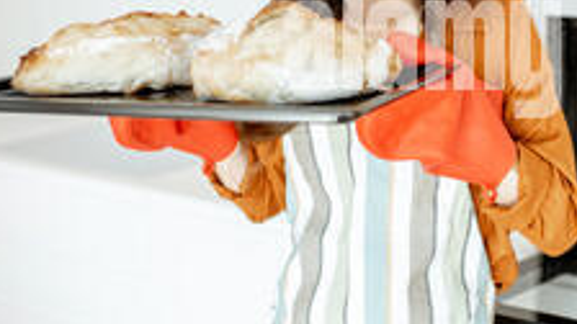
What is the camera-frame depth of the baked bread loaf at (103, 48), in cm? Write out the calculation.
Edge pixels: (11, 84), (220, 23)
Real size parallel to the image plane ≈ 20.9 cm
Size in the image = √((220 - 11)² + (84 - 23)²) = 218 px
Focal length ≈ 1110 px
Depth = focal length · real size / size in the image = 1110 · 20.9 / 218 = 106.4 cm
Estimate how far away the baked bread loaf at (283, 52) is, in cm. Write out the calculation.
Edge pixels: (190, 61), (401, 61)
Real size parallel to the image plane ≈ 19.1 cm
Size in the image = 401 - 190 = 211 px
Depth = focal length · real size / size in the image = 1110 · 19.1 / 211 = 100.5 cm
